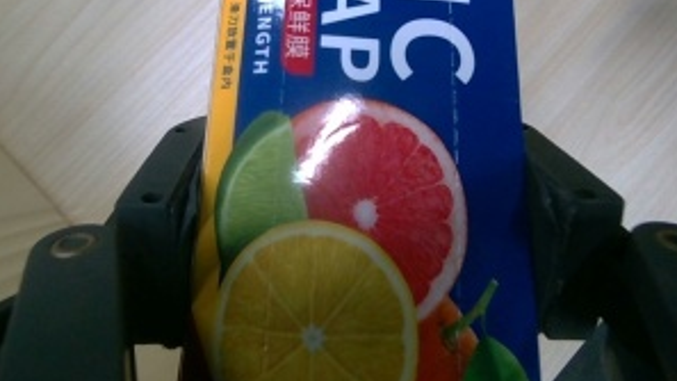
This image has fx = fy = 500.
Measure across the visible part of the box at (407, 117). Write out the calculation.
Real size ≈ 5.4 cm
Edges: (210, 117), (518, 117)
Size in pixels = 518 - 210 = 308 px
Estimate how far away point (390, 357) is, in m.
0.074
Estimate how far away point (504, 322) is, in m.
0.078
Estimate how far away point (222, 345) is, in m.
0.075
